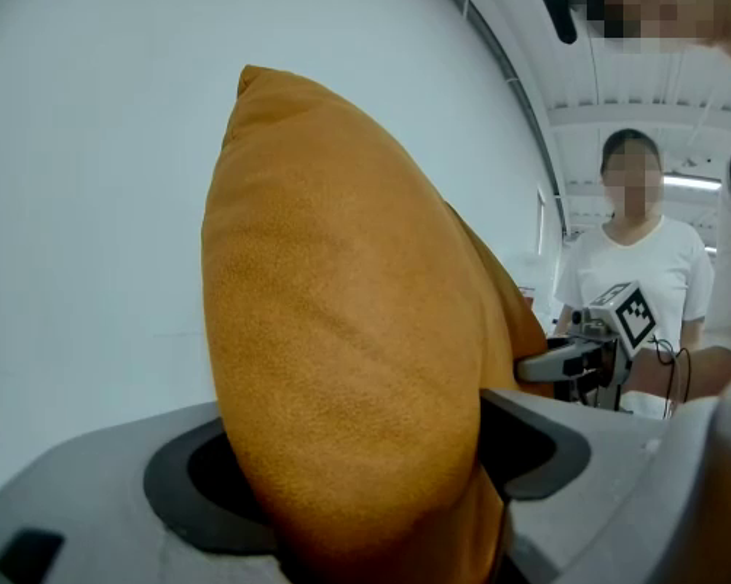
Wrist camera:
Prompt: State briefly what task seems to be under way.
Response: Handling a soft item with grippers.

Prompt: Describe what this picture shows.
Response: A large, puffy orange-brown item fills the middle of the view between grey gripper parts, with another gripper bearing a black-and-white marker cube touching it and a person standing in the background of a white room.

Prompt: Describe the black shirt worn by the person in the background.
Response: The person in the background is wearing a white shirt, not a black one.

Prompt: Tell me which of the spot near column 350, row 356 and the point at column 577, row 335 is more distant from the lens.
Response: The point at column 577, row 335

